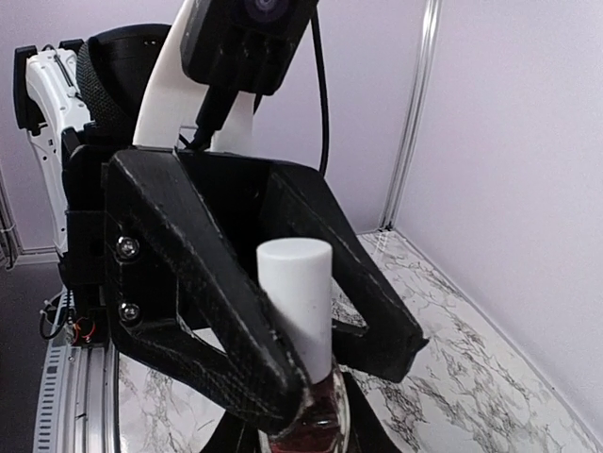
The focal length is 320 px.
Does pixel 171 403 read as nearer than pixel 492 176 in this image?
Yes

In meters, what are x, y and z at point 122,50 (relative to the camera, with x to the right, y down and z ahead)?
(-0.090, -0.091, 0.138)

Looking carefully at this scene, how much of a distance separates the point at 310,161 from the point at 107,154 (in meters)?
0.704

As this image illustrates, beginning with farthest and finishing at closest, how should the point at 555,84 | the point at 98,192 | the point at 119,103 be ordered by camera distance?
the point at 555,84 > the point at 119,103 > the point at 98,192

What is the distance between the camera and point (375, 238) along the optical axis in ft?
2.799

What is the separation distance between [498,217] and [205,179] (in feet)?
2.246

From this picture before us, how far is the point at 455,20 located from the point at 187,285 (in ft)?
2.909

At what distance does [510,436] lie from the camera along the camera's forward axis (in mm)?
356

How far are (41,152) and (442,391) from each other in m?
0.693

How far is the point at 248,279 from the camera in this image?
6.5 cm

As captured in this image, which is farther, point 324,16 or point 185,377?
point 324,16

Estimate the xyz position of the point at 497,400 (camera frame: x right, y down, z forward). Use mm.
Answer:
(346, 300, 420)

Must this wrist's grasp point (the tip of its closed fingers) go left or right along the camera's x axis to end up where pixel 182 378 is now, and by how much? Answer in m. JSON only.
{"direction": "left", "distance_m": 0.028}

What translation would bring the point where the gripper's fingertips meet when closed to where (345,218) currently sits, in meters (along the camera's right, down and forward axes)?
(0.015, -0.053, 0.008)

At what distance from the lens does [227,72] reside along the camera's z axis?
9.4 centimetres

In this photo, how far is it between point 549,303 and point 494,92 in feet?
1.501

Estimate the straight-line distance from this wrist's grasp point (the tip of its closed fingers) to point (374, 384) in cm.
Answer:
43.2

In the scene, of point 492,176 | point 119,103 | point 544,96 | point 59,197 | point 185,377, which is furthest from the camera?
point 492,176

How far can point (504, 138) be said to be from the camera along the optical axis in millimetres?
573

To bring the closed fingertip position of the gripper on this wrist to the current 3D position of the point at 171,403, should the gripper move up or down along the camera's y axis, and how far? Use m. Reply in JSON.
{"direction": "down", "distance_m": 0.201}

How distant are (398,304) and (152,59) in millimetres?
161

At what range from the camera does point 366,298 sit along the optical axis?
0.261ft

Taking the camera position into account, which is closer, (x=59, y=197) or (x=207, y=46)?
(x=207, y=46)

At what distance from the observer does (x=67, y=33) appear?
447mm

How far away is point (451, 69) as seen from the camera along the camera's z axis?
68.1 cm

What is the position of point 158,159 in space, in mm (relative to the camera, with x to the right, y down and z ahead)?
(-38, -18, 86)

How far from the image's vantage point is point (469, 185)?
0.676 metres
